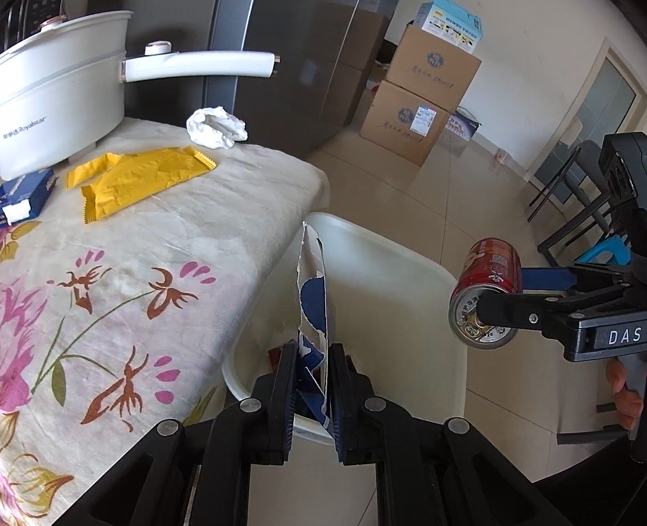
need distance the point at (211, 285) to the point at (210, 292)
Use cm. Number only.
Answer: 0.5
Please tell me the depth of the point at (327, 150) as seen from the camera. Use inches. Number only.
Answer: 40.5
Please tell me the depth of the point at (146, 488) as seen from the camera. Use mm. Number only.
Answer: 34
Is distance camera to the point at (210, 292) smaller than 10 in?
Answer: Yes.
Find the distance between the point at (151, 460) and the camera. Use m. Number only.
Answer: 0.045
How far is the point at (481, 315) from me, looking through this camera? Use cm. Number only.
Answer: 13.8
